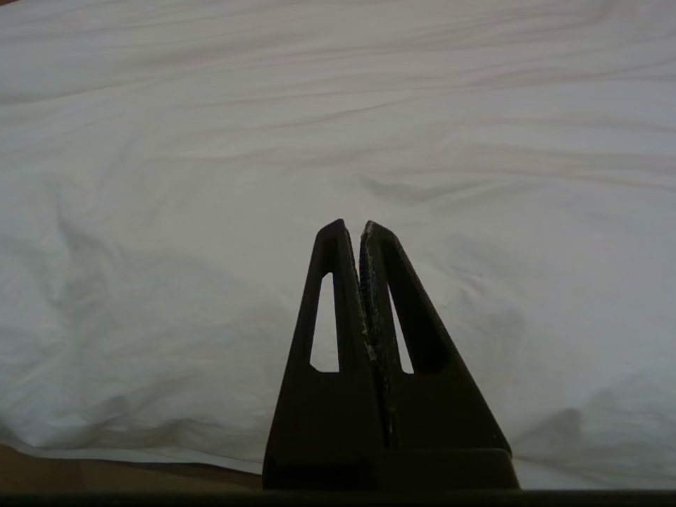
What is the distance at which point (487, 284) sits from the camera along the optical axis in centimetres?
31.6

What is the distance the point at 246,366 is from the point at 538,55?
1.749 feet

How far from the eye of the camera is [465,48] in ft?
1.937

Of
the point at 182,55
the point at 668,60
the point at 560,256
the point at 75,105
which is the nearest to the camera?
the point at 560,256

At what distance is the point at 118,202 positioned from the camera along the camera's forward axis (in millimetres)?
365

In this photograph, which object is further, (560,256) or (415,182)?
(415,182)

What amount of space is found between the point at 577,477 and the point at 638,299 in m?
0.125

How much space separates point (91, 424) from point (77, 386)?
1.30 inches

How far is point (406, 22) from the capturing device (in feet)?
2.166

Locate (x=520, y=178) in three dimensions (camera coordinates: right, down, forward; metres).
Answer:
(0.145, -0.060, 0.364)

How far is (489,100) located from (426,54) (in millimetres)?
161

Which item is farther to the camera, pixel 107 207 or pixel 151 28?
pixel 151 28

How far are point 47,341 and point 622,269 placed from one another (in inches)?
16.31

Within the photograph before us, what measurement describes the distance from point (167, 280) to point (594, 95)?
1.429ft

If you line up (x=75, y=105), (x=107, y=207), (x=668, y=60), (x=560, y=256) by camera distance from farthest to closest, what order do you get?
(x=668, y=60) → (x=75, y=105) → (x=107, y=207) → (x=560, y=256)

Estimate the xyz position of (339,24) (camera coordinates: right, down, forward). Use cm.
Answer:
(0.2, -32.0, 63.4)

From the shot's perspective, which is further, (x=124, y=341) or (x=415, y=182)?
(x=415, y=182)

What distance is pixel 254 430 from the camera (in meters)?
0.323

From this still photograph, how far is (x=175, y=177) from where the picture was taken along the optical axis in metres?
0.377

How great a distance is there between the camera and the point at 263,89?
0.480 meters

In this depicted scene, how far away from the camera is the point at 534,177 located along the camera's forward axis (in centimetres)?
36.3

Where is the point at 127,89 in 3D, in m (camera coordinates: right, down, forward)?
(-0.223, -0.174, 0.474)

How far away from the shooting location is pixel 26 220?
36.1 centimetres
